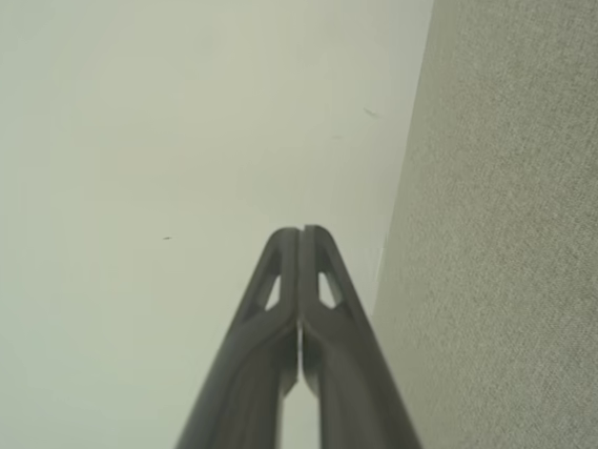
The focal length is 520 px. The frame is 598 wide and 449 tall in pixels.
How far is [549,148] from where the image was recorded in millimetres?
223

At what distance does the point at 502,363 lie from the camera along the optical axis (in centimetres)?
25.0

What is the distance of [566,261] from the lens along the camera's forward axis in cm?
20.6

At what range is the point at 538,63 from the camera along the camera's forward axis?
0.777ft

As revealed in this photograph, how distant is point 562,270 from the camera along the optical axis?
0.208m

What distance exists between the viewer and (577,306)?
0.198 meters

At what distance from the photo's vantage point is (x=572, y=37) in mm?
212

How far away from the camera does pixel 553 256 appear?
21.6cm

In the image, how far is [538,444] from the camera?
21.6 cm
